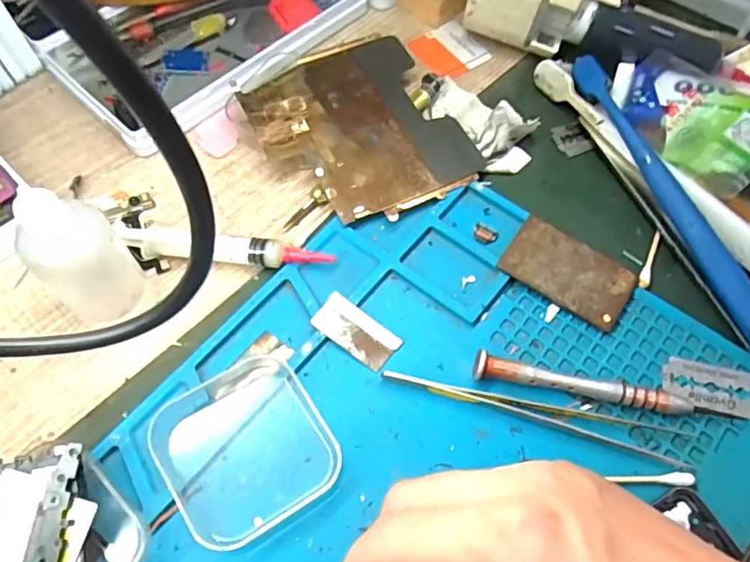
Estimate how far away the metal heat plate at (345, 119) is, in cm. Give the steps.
Edges: (257, 143), (414, 63)
Actual span ≈ 9.5 cm
Span in pixels = √((414 − 257)² + (143 − 63)²) = 176 px
Focal length ≈ 550 px
Depth = focal length × actual span / span in pixels = 550 × 9.5 / 176 = 29.7 cm
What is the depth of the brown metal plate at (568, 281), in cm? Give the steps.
Edges: (511, 241), (625, 306)
Actual span ≈ 6.3 cm
Span in pixels = √((625 − 511)² + (306 − 241)²) = 131 px
Depth = focal length × actual span / span in pixels = 550 × 6.3 / 131 = 26.5 cm
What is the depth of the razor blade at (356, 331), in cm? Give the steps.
Edges: (321, 306), (390, 357)
Actual span ≈ 3.9 cm
Span in pixels = √((390 − 321)² + (357 − 306)²) = 86 px
Depth = focal length × actual span / span in pixels = 550 × 3.9 / 86 = 24.9 cm
